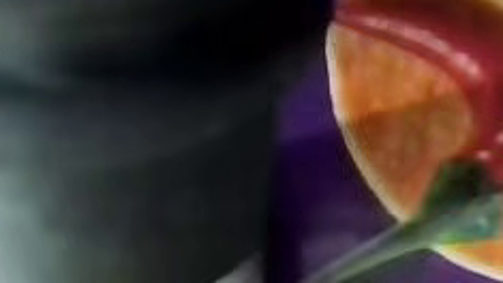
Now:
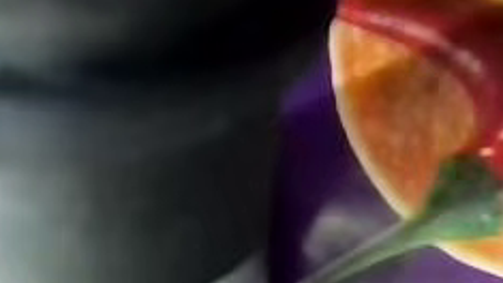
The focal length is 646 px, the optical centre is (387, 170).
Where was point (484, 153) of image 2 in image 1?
moved
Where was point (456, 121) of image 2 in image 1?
moved
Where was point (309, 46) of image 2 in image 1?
on the gripper
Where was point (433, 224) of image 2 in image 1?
moved
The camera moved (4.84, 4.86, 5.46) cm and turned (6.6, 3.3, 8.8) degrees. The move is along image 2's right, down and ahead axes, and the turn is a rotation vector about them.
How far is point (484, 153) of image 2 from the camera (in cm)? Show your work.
Same point in image 1: it moved, so can't triangulate
Depth ~ 7.5 cm
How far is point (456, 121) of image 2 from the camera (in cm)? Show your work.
Same point in image 1: it moved, so can't triangulate
Depth ~ 7.5 cm
